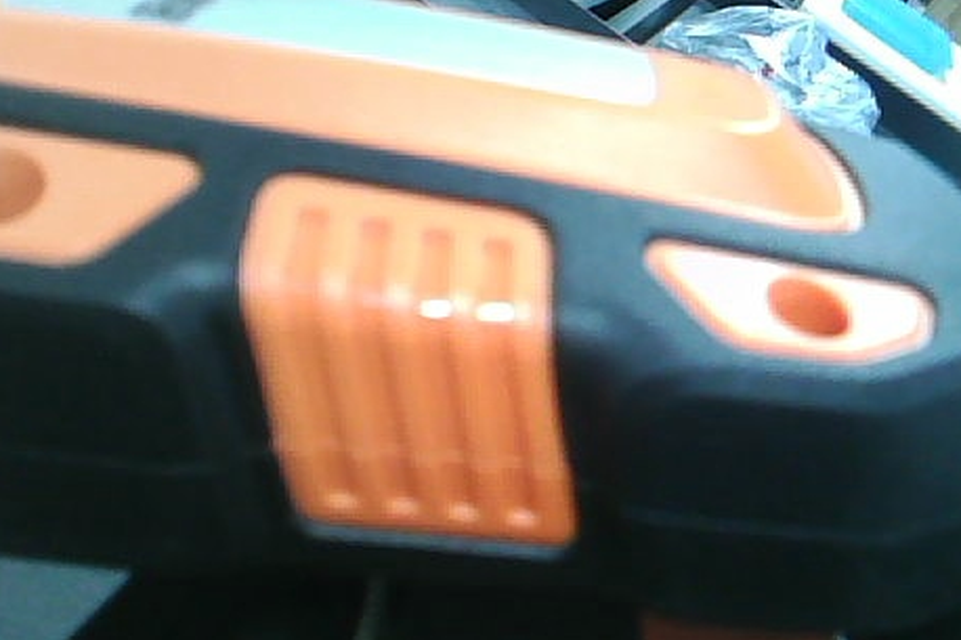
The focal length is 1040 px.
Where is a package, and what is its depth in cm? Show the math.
Position in the image: (777, 45)
Edges: (705, 14), (878, 109)
Size in pixels = √((878 − 705)² + (109 − 14)²) = 197 px
Real size ≈ 28.9 cm
Distance from the camera = focal length × real size / size in pixels = 1040 × 28.9 / 197 = 152.6 cm
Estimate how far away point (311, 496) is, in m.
0.07
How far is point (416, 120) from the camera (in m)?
0.07
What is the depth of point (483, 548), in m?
0.07
